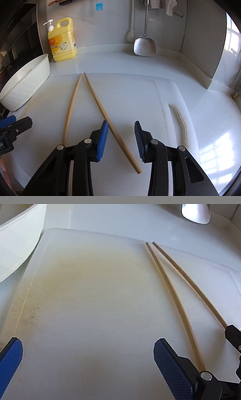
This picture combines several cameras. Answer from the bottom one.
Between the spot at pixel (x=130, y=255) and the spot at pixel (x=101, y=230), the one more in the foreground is the spot at pixel (x=130, y=255).
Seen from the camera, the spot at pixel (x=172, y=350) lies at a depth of 10cm.
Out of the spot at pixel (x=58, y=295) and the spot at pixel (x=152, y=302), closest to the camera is the spot at pixel (x=58, y=295).
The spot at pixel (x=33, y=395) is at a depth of 10cm.
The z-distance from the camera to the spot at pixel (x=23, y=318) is 14cm.
